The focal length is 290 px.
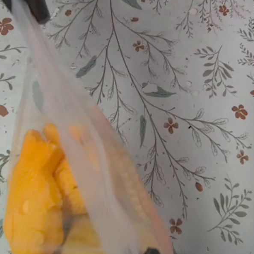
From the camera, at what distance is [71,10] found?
299 millimetres

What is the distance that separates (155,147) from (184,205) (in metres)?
0.05

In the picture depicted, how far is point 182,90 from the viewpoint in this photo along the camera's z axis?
292 mm

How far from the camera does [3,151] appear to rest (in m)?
0.24

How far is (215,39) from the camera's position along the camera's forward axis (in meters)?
0.32

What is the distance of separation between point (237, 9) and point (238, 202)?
22.3 cm

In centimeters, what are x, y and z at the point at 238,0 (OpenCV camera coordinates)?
(14.4, -15.2, 35.2)

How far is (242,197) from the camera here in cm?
26.4

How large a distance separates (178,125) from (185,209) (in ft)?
0.24

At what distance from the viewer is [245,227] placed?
10.04 inches

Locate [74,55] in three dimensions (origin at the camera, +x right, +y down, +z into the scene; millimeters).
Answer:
(-52, -67, 281)

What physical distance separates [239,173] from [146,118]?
101mm

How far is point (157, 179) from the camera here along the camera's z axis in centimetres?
25.5

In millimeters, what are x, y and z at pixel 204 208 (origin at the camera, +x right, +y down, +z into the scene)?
(69, 66, 254)

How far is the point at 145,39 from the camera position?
0.998 ft

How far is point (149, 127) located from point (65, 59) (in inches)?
4.03

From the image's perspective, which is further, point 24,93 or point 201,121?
point 201,121

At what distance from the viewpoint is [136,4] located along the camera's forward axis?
0.32 m

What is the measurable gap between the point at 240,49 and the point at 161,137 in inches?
5.81
